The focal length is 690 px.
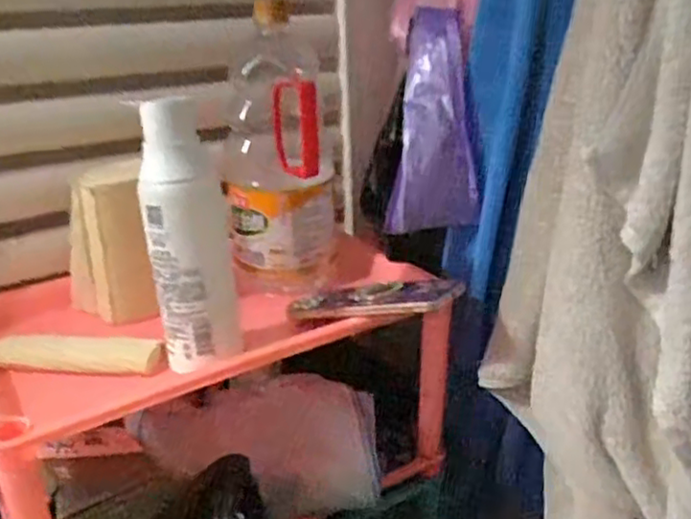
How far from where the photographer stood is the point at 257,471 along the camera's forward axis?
655 mm

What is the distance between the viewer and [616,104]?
1.721 feet

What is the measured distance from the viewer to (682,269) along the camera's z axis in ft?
1.543

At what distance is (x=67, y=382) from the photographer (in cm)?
59.8

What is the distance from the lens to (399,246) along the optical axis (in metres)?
0.859

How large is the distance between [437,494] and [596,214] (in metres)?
0.328

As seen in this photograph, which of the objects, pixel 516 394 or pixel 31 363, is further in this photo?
pixel 516 394

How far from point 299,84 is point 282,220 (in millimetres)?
136

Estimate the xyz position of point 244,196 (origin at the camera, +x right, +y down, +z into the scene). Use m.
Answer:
(-0.105, -0.066, 0.715)

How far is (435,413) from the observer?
684mm

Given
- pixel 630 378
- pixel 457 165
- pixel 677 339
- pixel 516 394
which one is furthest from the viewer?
pixel 457 165

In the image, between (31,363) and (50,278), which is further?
(50,278)

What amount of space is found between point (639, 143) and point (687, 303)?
0.141m

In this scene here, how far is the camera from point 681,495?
52.3 centimetres

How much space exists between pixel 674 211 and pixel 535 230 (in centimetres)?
14.8

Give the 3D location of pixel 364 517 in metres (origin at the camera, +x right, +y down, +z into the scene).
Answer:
(0.019, 0.253, 0.673)

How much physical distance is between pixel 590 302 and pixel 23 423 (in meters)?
0.436

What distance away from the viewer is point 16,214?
0.716 m

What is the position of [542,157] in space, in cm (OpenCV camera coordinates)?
(16.9, -8.7, 59.1)

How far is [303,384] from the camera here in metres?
0.736

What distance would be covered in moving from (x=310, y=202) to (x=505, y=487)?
34.8 centimetres

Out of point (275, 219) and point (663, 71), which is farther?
point (275, 219)

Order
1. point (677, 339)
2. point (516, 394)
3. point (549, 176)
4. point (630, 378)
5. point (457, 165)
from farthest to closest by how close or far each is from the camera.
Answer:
point (457, 165) > point (516, 394) > point (549, 176) > point (630, 378) > point (677, 339)
